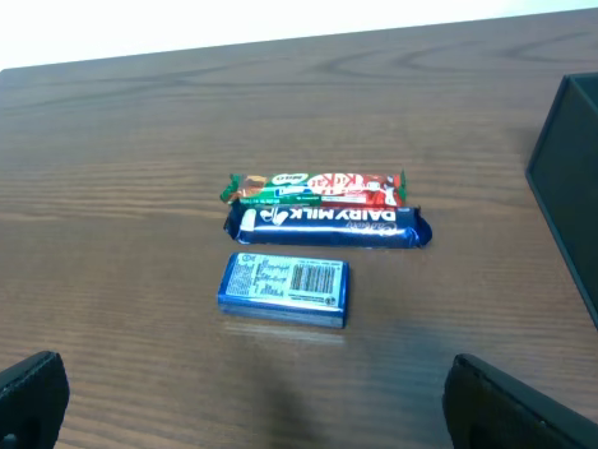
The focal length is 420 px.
- To come at the KitKat bar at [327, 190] from its side facing the gripper, should you approach it from its right or left, in the camera's view?
= left
- Suppose a check flags an error unless the KitKat bar sits left of the gripper from the camera's view. Would the check pass?
= no
- Sweeping your gaze down the frame from its upper edge, which would you notice first, the KitKat bar or the barcode packet at [278, 287]?
= the KitKat bar
